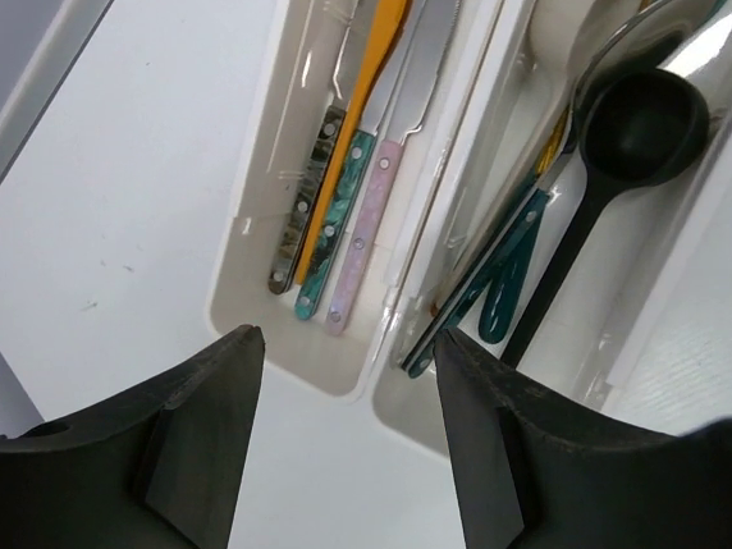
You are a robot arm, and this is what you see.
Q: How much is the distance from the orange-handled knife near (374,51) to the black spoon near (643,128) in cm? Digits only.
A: 13.2
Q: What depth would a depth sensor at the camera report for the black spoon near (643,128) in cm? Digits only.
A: 20.7
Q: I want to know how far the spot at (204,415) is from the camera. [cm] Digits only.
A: 9.9
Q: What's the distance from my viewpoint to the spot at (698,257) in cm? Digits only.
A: 22.8
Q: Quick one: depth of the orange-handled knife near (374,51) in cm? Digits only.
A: 25.6
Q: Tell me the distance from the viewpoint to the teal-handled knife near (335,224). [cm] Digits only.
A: 28.3
